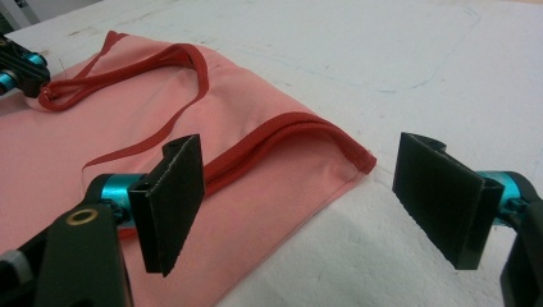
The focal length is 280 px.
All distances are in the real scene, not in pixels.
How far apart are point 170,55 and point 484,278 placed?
0.268 metres

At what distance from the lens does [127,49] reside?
0.886 feet

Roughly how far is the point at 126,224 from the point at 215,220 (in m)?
0.072

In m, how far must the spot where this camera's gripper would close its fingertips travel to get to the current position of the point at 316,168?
0.042

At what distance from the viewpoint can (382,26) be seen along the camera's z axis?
0.271 m

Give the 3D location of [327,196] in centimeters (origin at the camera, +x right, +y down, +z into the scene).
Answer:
(2.9, 2.2, 14.2)

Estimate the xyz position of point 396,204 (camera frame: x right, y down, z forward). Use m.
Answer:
(0.061, 0.025, 0.134)

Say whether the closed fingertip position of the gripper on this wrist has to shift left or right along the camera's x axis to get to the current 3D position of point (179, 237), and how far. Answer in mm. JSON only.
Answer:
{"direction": "left", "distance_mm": 35}

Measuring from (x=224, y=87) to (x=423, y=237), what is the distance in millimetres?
150

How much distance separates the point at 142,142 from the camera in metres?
0.189

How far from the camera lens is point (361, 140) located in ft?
0.550

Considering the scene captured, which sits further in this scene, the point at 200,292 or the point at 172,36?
the point at 172,36

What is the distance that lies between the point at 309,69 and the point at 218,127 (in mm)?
102

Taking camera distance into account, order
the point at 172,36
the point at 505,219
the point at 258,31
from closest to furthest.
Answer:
the point at 505,219, the point at 258,31, the point at 172,36

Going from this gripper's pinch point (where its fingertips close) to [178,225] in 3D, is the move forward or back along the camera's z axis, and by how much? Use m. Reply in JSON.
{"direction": "back", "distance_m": 0.033}

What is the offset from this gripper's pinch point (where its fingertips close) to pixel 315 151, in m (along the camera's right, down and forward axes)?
(0.016, -0.007, 0.042)

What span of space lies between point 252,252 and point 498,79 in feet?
0.651

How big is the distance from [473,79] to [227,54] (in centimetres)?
20.9

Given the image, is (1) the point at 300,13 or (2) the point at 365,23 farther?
(1) the point at 300,13

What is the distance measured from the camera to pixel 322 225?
0.132 metres

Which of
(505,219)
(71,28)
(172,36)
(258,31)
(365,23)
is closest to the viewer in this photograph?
(505,219)

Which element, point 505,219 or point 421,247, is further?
point 421,247

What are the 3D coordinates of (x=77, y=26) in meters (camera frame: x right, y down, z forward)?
(-0.306, -0.201, 0.436)

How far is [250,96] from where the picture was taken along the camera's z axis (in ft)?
0.582

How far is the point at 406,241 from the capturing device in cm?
12.1

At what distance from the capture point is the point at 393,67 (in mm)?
217

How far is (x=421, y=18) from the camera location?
0.270m
